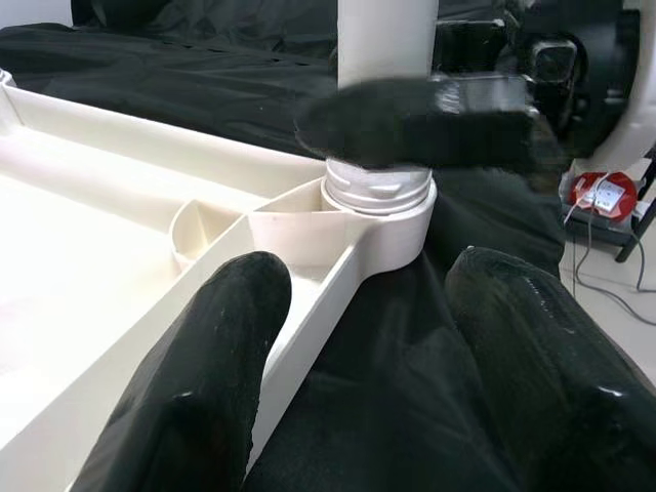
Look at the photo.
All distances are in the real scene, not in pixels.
As the crow flies, point column 149, row 192 to point column 456, row 192 is 7.8 inches.
A string stretched from point column 293, row 211 to point column 155, row 53 would measure 17.1 inches.
The depth offset of point column 456, row 192 relative to point column 105, row 287 is 3.3 inches.
Of point column 155, row 53 and point column 149, row 192, the more distant from the viewpoint is point column 155, row 53.
From the viewpoint of this photo, point column 338, row 343 is 7.3 inches away.
The Euclidean distance from point column 105, row 287 to point column 338, row 343 measures 4.6 inches.
